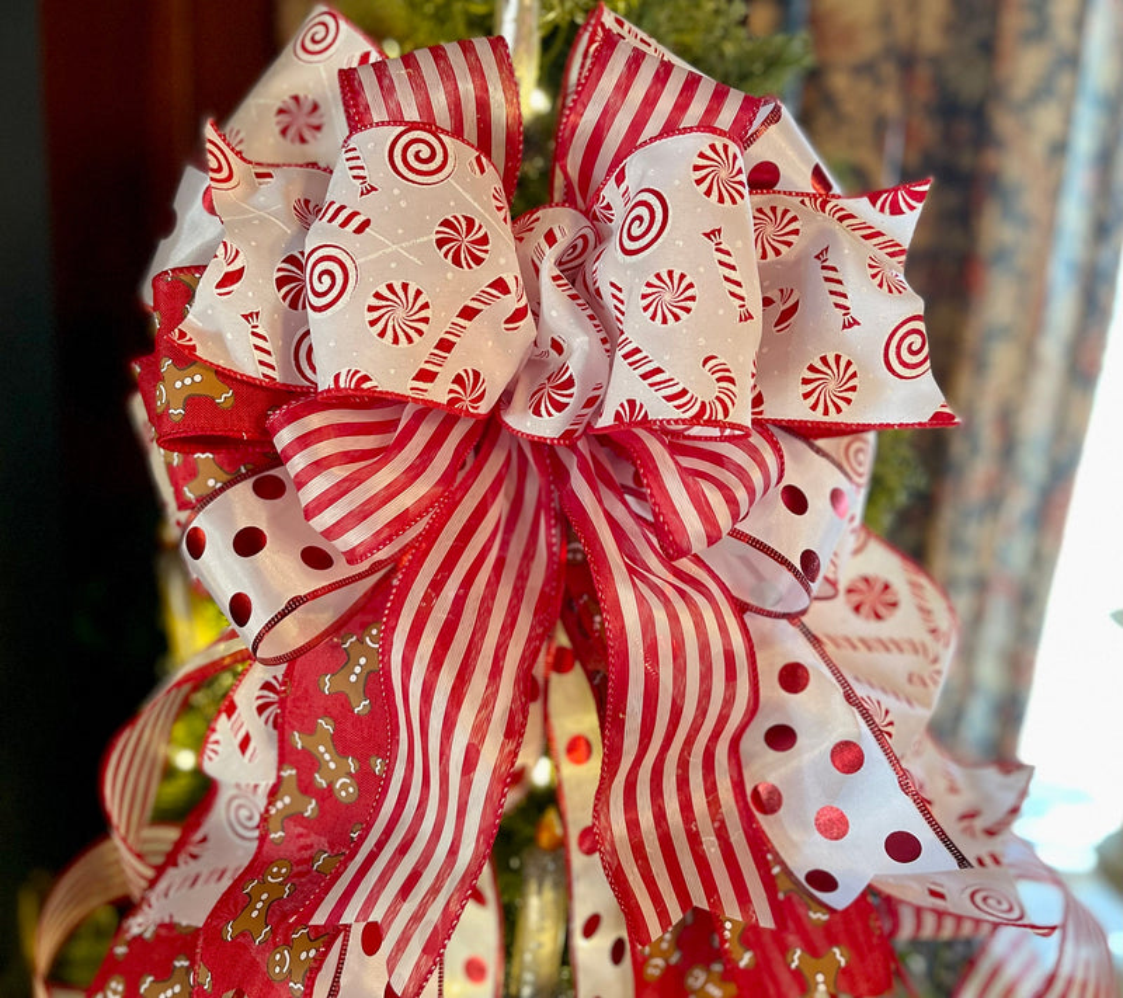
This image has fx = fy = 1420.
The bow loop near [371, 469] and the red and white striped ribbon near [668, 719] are 0.17 metres apart.
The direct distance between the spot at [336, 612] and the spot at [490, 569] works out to 0.07 metres.
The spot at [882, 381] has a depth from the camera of 0.59 metres.
